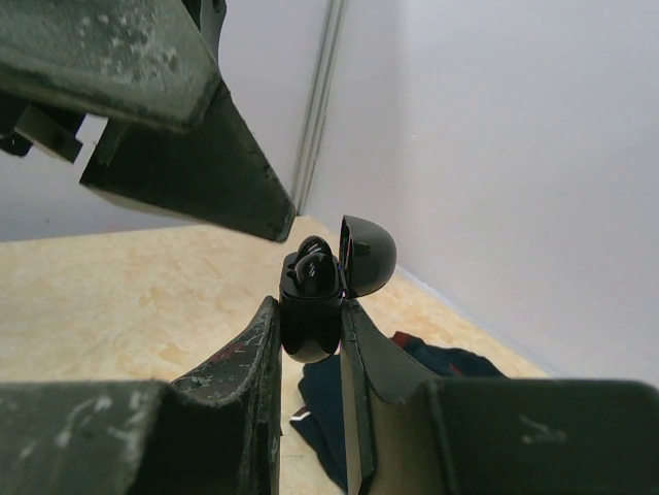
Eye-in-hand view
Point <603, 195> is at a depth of 53.2 centimetres.
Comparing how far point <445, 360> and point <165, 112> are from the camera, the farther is point <445, 360>.
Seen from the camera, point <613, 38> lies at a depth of 49.9 centimetres.
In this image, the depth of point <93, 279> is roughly 55.6 centimetres.
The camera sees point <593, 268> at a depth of 55.3 centimetres.
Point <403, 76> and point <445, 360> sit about 52.9 centimetres from each other.
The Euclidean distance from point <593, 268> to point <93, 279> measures 69.4 centimetres.
